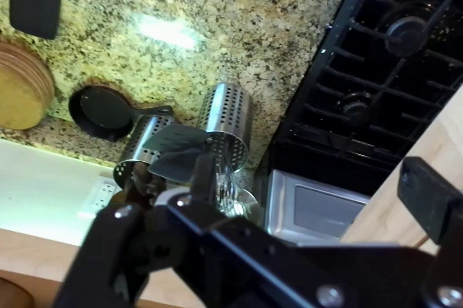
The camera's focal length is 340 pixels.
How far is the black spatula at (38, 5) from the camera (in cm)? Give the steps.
Real size ≈ 10.4 cm
Opposite edges: (10, 5), (60, 5)
Apparent size = 60 − 10 = 50 px
Distance = focal length × real size ÷ apparent size = 340 × 10.4 ÷ 50 = 70.7 cm
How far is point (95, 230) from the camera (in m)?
0.099
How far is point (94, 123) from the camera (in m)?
0.873
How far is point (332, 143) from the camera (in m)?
0.863
